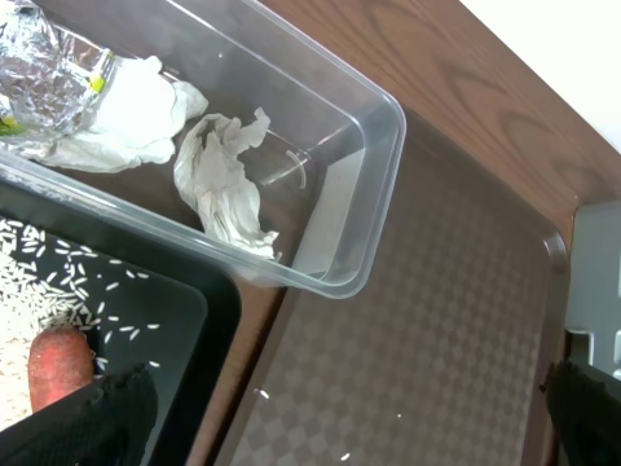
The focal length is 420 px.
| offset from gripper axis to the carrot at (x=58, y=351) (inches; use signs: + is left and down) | 6, 3 |
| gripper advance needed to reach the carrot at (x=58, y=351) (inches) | 3 |
